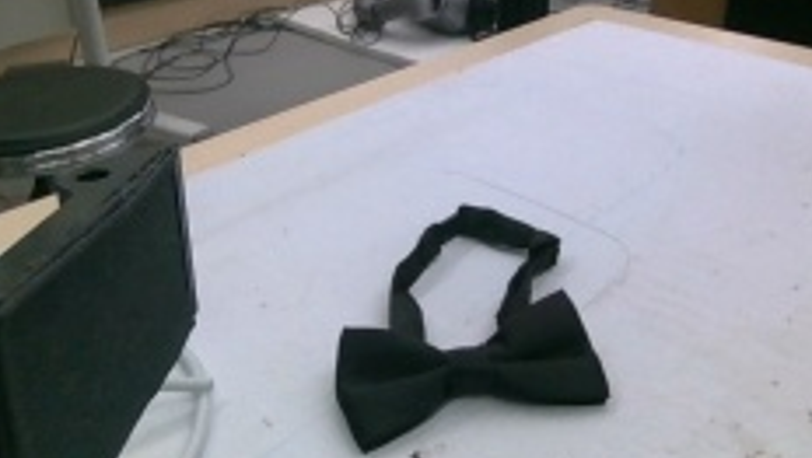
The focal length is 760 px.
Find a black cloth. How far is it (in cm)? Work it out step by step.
Location: (533, 365)
Edges: (340, 343), (567, 298)
Apparent size = sqrt((567 - 340)**2 + (343 - 298)**2) = 231 px
Actual size ~ 9.1 cm
Depth = focal length * actual size / apparent size = 760 * 9.1 / 231 = 29.9 cm
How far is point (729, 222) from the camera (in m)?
0.399
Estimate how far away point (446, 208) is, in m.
0.412
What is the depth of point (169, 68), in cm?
246.8
